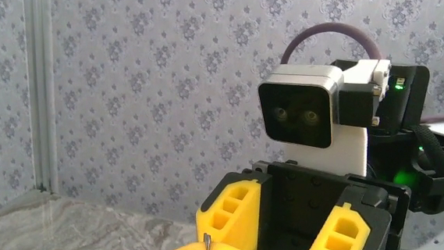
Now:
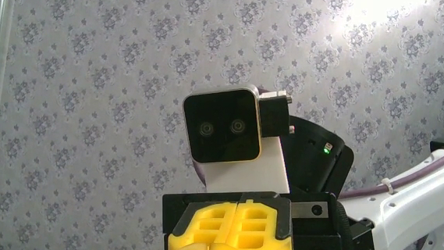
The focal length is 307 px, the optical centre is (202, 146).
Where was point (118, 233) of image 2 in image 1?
[171, 172]
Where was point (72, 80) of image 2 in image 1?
[113, 29]
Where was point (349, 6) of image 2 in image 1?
out of view
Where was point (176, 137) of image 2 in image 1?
[219, 76]
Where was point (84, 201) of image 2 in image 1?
[138, 144]
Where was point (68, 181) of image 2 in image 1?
[122, 127]
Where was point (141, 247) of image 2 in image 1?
[194, 183]
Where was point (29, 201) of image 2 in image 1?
[91, 148]
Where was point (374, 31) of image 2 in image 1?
out of view
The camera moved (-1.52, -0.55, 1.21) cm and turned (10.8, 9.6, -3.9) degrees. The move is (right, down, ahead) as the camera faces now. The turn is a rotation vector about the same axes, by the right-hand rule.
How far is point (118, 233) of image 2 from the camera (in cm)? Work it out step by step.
Match in image 1: (171, 172)
Lens distortion: small
Corrected for the turn = (171, 172) rotated by (-10.8, -9.6, 3.9) degrees = (112, 230)
Disparity in x = 112 - 118 = -6 px, too small to triangulate
Depth by eye ≈ 70.1 cm
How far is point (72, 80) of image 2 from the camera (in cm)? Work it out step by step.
Match in image 1: (113, 29)
Lens distortion: small
Corrected for the turn = (113, 29) rotated by (-10.8, -9.6, 3.9) degrees = (67, 79)
Disparity in x = 67 - 72 = -5 px, too small to triangulate
Depth by eye ≈ 68.0 cm
